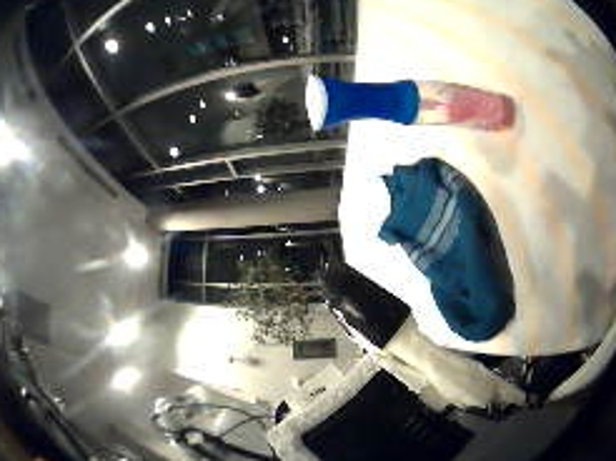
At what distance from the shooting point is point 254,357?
288.8cm

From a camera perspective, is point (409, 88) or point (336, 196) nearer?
point (409, 88)

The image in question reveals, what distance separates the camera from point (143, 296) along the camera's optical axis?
2.952 m

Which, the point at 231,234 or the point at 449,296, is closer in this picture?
the point at 449,296

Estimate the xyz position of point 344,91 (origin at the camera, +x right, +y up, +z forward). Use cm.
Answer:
(3.3, 12.0, 13.8)

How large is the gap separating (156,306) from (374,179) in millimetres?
4688

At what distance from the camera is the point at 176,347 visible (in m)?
2.890

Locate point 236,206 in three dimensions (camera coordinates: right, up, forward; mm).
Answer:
(-1171, 368, 2994)

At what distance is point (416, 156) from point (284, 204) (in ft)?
8.622

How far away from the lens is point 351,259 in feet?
4.226

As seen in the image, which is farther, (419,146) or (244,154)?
(244,154)

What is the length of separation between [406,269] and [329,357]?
3.072 metres

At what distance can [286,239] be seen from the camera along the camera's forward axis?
383.0cm

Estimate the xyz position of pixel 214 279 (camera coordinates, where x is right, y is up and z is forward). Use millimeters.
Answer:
(-1888, -1046, 3643)

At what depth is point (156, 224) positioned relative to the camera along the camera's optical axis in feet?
10.339

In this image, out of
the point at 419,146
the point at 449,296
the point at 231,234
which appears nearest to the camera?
the point at 449,296

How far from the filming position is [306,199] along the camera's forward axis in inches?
114.67

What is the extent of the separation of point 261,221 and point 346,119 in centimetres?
303.9

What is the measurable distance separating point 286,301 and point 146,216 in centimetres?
328.9

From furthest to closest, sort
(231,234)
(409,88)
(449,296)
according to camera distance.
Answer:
(231,234), (449,296), (409,88)

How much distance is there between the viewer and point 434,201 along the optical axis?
1.005 feet

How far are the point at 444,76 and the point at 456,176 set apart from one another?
0.185 metres

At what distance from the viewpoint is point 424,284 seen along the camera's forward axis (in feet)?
1.358
